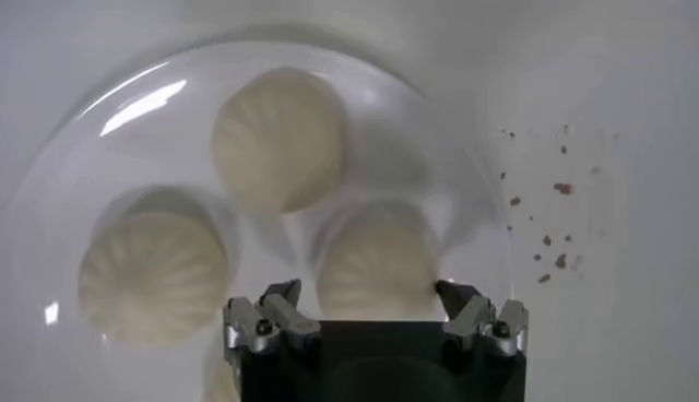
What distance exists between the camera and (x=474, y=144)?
10.31 inches

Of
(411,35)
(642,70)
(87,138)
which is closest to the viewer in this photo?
(87,138)

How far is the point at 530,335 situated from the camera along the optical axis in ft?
0.89

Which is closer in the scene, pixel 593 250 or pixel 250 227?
pixel 250 227

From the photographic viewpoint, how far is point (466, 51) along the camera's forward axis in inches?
10.24

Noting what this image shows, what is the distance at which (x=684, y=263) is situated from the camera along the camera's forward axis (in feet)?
0.94

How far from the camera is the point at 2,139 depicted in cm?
22.3

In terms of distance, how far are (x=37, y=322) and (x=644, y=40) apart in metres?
0.46

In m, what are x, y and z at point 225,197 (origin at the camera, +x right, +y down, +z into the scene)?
(-0.084, -0.005, 0.237)

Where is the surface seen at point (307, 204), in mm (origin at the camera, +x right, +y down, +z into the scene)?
(-30, 0, 236)

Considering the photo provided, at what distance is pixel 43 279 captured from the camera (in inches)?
8.30

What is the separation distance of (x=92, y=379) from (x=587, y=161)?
369 mm

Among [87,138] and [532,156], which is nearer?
[87,138]

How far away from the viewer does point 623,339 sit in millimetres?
280

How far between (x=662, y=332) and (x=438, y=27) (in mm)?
293

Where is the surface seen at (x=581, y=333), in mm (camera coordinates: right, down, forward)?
(174, 98, 275)

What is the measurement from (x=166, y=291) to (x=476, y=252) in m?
0.20

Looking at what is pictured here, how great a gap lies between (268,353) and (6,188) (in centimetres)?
21.3

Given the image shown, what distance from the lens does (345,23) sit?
0.817ft

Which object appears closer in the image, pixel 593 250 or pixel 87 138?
pixel 87 138

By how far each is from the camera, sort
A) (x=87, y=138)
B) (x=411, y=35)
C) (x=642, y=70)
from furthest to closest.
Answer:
(x=642, y=70), (x=411, y=35), (x=87, y=138)

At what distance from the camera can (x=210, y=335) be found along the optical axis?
0.24m

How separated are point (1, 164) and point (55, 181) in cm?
5.1
